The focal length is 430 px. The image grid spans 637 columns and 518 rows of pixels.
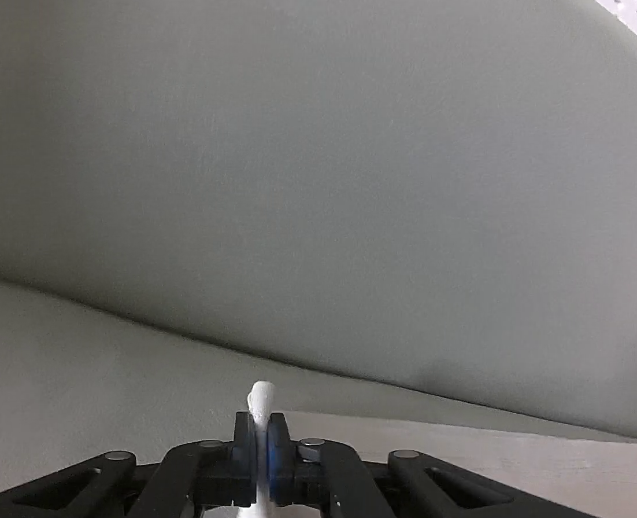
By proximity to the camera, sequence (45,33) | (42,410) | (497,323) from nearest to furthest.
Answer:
(42,410) → (45,33) → (497,323)

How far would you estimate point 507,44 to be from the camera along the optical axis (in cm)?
22.3

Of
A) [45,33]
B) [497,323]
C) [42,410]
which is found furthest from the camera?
[497,323]

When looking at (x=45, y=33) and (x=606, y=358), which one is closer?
(x=45, y=33)

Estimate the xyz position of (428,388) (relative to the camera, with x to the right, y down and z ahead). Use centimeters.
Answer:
(7.2, 8.0, 26.1)

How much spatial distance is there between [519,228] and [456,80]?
0.312 feet

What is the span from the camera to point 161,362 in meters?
0.193

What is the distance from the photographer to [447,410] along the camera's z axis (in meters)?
0.229

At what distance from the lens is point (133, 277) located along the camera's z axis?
0.230 metres

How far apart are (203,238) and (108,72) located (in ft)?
0.365

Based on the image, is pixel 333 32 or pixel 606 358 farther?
pixel 606 358

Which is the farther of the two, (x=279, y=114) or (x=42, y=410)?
(x=279, y=114)

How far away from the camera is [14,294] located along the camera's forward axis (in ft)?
0.628

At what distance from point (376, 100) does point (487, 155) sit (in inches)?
2.83

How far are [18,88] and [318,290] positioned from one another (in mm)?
218

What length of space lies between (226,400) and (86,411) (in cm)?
6.5

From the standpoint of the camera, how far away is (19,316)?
0.595ft

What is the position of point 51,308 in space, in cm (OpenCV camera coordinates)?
(-13.8, 2.2, 19.3)

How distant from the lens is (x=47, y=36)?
194 millimetres

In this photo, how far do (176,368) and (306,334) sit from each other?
82 millimetres

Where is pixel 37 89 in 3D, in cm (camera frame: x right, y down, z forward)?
(-15.8, -10.6, 20.1)

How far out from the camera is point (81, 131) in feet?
0.688

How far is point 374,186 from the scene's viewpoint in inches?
9.19
